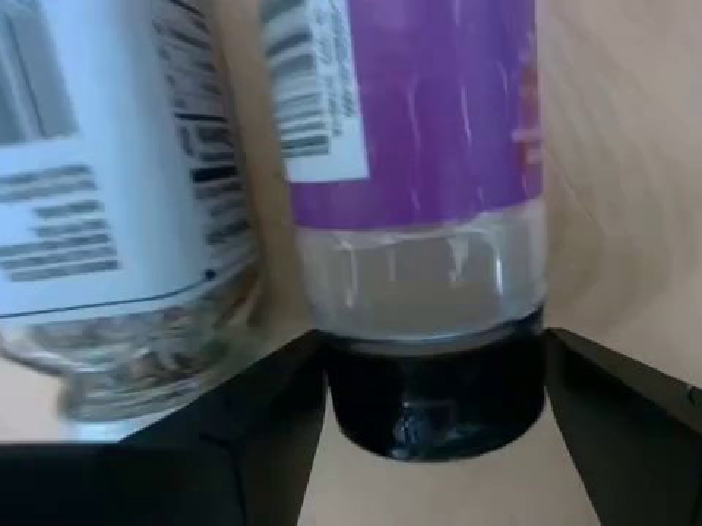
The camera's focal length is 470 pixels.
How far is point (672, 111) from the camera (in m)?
0.101
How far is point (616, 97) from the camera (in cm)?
10.1
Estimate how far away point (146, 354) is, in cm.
8.3
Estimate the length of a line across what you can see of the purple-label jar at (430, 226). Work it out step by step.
Real size ≈ 4.3 cm
Endpoints: (299, 232), (543, 222)
Size in pixels = √((543 - 299)² + (232 - 222)²) = 244 px
